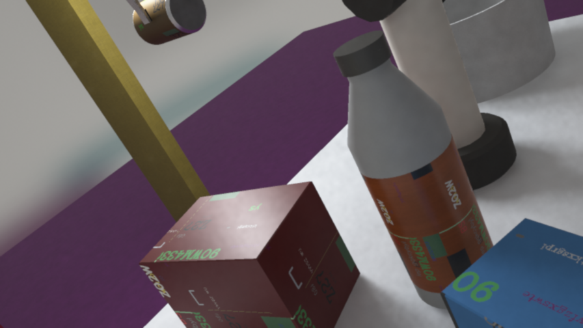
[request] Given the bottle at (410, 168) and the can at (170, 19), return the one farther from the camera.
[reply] the can
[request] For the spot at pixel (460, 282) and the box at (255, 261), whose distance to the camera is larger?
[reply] the box at (255, 261)
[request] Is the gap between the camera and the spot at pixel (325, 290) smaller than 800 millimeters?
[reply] yes
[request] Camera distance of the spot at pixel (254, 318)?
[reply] 349 millimeters
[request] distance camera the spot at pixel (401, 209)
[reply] 297 millimeters
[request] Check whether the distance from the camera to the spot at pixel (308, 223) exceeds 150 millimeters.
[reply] yes
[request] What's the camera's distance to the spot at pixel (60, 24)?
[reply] 1493 millimeters
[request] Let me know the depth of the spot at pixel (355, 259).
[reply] 418 millimeters
